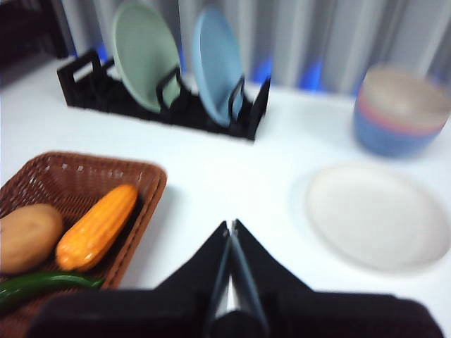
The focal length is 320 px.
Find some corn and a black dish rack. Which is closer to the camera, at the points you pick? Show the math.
Corn: pixel (95, 227), depth ≈ 36.0 cm
Black dish rack: pixel (165, 106), depth ≈ 62.8 cm
Compare the depths: 36.0 < 62.8
Closer to the camera: corn
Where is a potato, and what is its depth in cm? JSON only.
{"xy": [27, 237], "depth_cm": 33.8}
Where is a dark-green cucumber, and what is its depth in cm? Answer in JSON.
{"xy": [42, 284], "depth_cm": 33.1}
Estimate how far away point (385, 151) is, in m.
0.555
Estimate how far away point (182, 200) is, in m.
0.489
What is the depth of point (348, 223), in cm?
45.9
